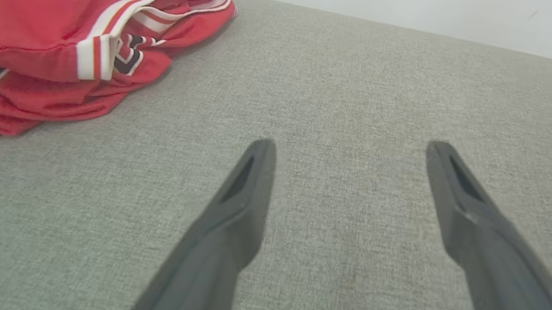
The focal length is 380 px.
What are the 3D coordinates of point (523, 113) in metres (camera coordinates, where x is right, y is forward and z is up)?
(0.202, 0.278, 0.034)

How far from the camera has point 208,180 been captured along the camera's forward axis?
0.730ft

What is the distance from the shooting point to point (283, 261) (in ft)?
0.617

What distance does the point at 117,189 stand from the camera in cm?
21.9

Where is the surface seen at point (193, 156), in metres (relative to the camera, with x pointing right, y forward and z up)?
(-0.048, 0.236, -0.001)

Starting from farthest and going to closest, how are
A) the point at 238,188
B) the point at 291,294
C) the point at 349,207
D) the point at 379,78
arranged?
the point at 379,78 > the point at 349,207 > the point at 291,294 > the point at 238,188

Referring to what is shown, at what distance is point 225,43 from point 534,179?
27.3 cm

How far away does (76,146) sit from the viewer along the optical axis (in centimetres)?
24.3

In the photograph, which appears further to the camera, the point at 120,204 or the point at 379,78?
the point at 379,78

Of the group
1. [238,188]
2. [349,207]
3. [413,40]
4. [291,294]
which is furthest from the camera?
[413,40]

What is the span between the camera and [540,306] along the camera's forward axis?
0.185ft

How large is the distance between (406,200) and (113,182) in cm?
16.4

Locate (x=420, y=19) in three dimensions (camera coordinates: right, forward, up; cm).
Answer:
(24.1, 59.2, 22.9)

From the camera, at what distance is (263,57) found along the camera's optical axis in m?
0.325

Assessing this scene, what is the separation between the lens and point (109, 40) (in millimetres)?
237

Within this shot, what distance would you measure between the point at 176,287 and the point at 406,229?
15.5cm

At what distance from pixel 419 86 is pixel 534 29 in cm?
42.3

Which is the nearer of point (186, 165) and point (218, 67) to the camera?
point (186, 165)

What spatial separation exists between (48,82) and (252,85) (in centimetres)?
12.7

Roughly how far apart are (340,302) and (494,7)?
582 millimetres

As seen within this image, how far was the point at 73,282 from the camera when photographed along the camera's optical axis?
0.603ft

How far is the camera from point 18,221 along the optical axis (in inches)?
8.12

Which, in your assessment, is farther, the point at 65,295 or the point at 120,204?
the point at 120,204
